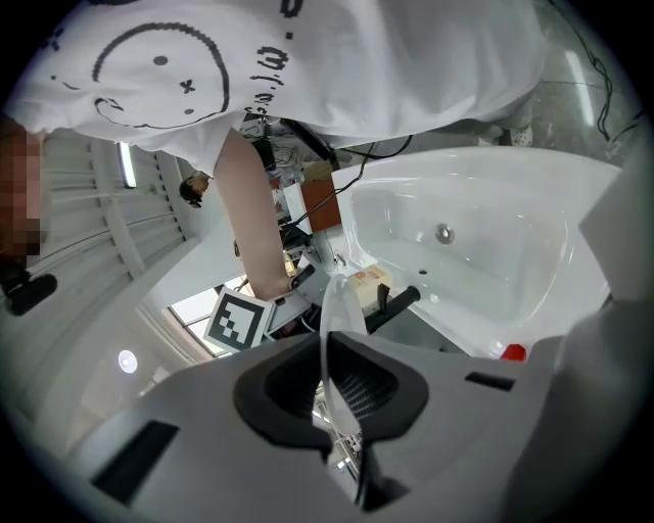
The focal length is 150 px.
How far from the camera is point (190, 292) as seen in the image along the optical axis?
122.78 inches

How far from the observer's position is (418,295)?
37.3 cm

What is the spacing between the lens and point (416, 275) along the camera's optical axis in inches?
14.86

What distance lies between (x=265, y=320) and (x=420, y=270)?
383 mm

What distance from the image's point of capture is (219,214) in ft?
9.61

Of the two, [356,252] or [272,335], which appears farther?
[356,252]

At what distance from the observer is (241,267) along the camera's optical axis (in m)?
3.48

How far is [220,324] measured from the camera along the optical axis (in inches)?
5.37

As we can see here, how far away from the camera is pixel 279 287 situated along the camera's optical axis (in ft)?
0.67

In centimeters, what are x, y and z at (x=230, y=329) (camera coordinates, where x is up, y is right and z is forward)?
(-7.4, -9.5, 13.6)

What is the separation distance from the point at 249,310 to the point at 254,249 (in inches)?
3.39

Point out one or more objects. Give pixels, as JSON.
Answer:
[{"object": "white sink", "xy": [511, 256]}, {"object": "white plate", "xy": [337, 307]}]

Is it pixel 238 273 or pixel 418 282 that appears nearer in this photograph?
pixel 418 282

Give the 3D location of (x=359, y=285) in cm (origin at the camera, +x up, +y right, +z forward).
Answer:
(-8.0, 10.1, 42.8)

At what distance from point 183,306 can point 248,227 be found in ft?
17.27

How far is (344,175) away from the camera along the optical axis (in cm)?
47.3

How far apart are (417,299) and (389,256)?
0.491 feet

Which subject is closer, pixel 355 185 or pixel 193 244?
pixel 355 185
